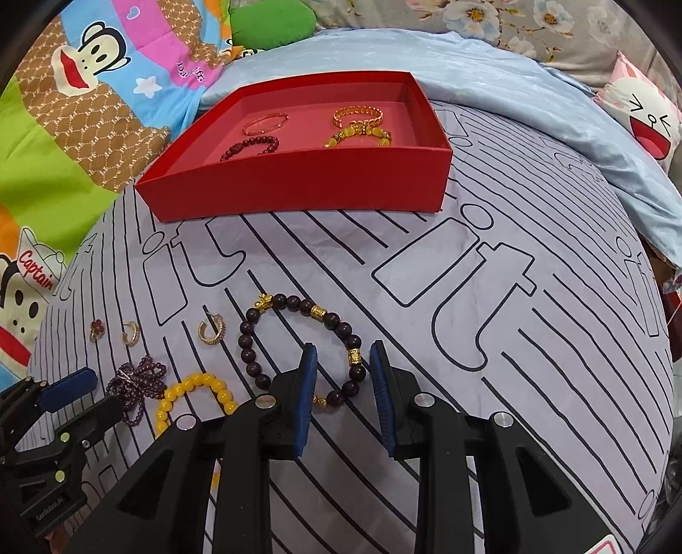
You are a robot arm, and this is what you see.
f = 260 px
Estimate the extra distance from the camera to the spot at pixel (x=541, y=183) compared with the spot at pixel (x=380, y=457).
~85 mm
how far away is the red tray seen at (x=299, y=188) from the camera in this shot
~161 mm
I need to know which of the spot at pixel (x=254, y=124) and the spot at pixel (x=358, y=225) is farther from the camera.
the spot at pixel (x=254, y=124)
dist the red tray seen at (x=299, y=188) to the spot at pixel (x=243, y=288)?
~73 mm
Estimate the camera's range to the spot at pixel (x=264, y=203).
~176 mm
Is it the spot at pixel (x=243, y=288) or the spot at pixel (x=284, y=455) that's farther from the camera?
the spot at pixel (x=243, y=288)
